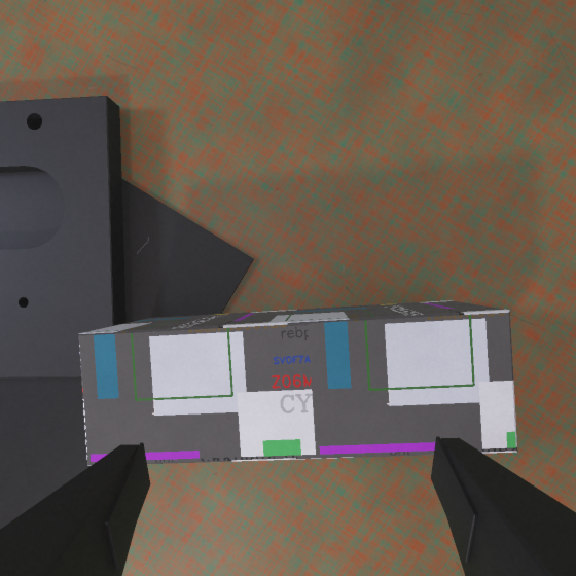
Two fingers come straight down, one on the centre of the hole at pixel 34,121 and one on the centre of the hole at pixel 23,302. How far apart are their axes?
Around 9.6 centimetres
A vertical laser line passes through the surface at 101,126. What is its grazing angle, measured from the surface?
Around 89°
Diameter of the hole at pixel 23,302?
Around 0.6 centimetres
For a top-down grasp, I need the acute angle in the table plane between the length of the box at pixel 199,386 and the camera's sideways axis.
Around 4°
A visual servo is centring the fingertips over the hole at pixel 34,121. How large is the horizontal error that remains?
Around 19.2 centimetres
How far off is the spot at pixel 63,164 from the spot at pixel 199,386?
Around 14.7 centimetres
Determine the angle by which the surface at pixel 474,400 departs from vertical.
Around 90°
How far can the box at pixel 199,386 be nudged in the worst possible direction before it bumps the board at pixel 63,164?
Around 1.4 centimetres
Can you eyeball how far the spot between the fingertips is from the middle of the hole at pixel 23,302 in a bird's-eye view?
Around 15.4 centimetres
